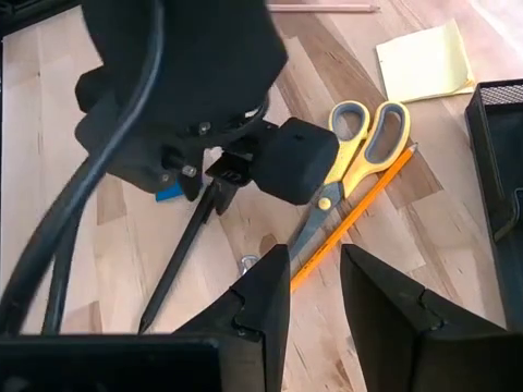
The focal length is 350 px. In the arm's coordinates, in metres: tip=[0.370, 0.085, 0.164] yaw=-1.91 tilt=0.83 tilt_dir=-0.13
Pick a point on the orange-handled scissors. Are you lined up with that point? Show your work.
Orange-handled scissors: pixel (356, 164)
Spot straight below the gripper: (354, 320)
Offset right in the picture ≈ 0.013 m
Offset up in the picture ≈ 0.125 m
Picture right, in the arm's axes = (cos(yaw), sin(yaw)) = (cos(-1.91), sin(-1.91)) = (-0.333, -0.943)
Picture up, in the arm's axes = (-sin(yaw), cos(yaw)) = (0.943, -0.333)
Move = offset right × picture right + offset up × picture up = 0.013 × (-0.333, -0.943) + 0.125 × (0.943, -0.333) = (0.114, -0.054) m
Target = tip + move = (0.370, 0.085) + (0.114, -0.054) = (0.484, 0.031) m
Length of the move = √(0.114² + (-0.054)²) = 0.126 m
Lined up (within 0.02 m)? 0.126 ≥ 0.02, so no
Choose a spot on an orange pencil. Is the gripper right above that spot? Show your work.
Orange pencil: pixel (409, 151)
Spot straight below the gripper: (354, 320)
Offset right in the picture ≈ 0.058 m
Offset up in the picture ≈ 0.136 m
Picture right, in the arm's axes = (cos(yaw), sin(yaw)) = (cos(-1.91), sin(-1.91)) = (-0.333, -0.943)
Picture up, in the arm's axes = (-sin(yaw), cos(yaw)) = (0.943, -0.333)
Move = offset right × picture right + offset up × picture up = 0.058 × (-0.333, -0.943) + 0.136 × (0.943, -0.333) = (0.109, -0.100) m
Target = tip + move = (0.370, 0.085) + (0.109, -0.100) = (0.479, -0.015) m
Length of the move = √(0.109² + (-0.100)²) = 0.148 m
Lined up (within 0.02 m)? 0.148 ≥ 0.02, so no
